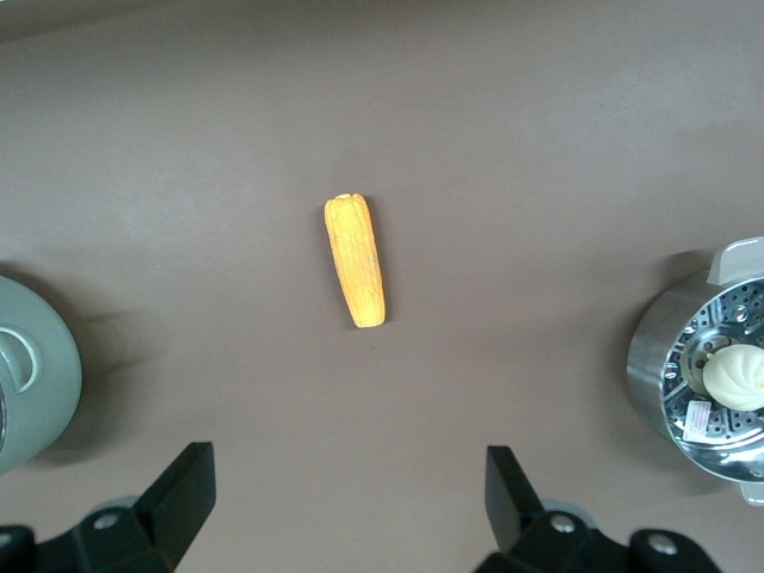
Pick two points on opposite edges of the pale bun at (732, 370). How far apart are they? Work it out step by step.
Actual span ≈ 7.9 cm
Edges: (732, 344), (732, 410)
Span in pixels = 410 - 344 = 66 px
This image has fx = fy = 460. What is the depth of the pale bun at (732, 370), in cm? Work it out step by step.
Distance from the camera = focal length × actual span / span in pixels = 460 × 7.9 / 66 = 55.1 cm
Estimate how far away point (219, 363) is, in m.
0.59
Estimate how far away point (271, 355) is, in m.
0.58
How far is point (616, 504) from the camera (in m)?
0.61
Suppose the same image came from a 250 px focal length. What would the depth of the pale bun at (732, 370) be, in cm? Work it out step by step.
Distance from the camera = focal length × actual span / span in pixels = 250 × 7.9 / 66 = 29.9 cm
